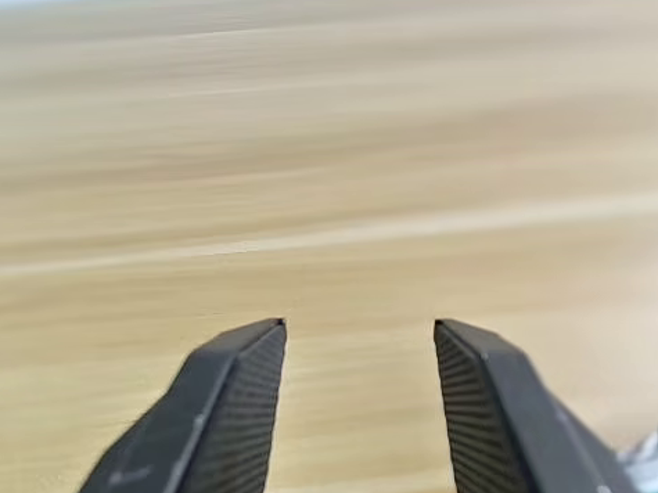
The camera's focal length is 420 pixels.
[INFO] farther item, point (524,438) vs point (225,238): point (225,238)
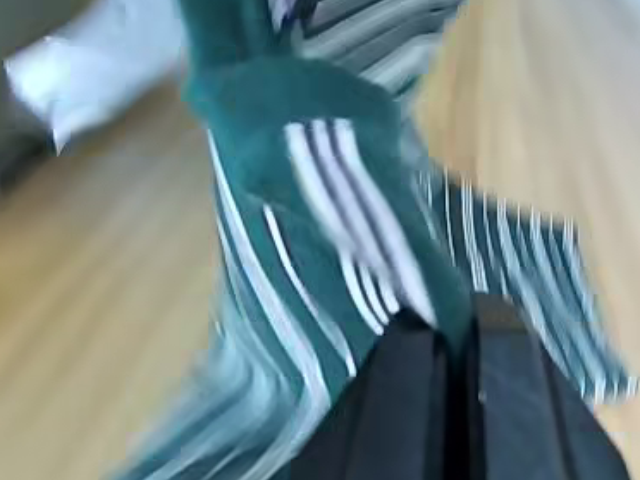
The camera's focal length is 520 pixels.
[INFO] farther item, point (305,453) vs point (381,9): point (381,9)
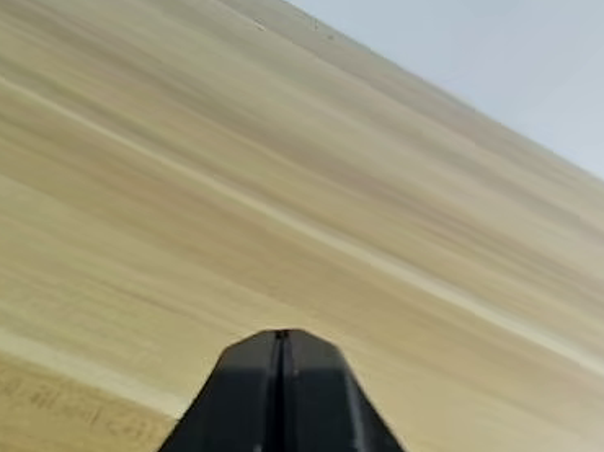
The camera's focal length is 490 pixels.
[INFO] farther item, point (146,325) vs point (64,90): point (64,90)
